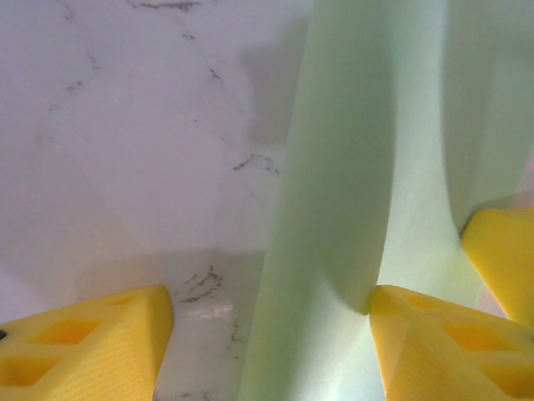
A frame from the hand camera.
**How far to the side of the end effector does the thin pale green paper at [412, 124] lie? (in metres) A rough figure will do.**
Right 0.04 m

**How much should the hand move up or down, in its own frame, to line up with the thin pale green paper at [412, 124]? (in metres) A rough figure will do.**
Up 0.04 m

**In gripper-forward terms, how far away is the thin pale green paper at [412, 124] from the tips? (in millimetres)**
26 mm

